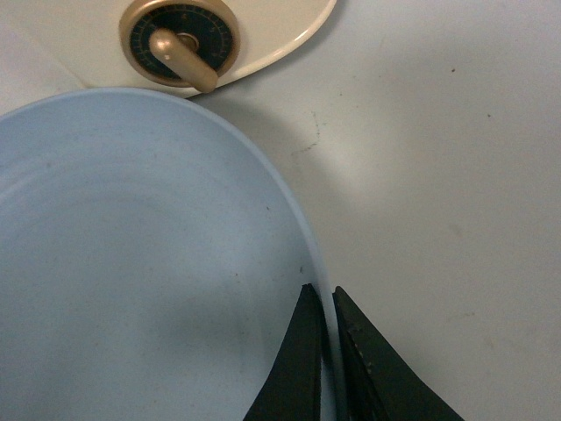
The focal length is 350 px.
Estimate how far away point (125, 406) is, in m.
0.119
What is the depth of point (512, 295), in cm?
12.0
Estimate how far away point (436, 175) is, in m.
0.135
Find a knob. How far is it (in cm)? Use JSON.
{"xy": [179, 44], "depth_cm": 11.5}
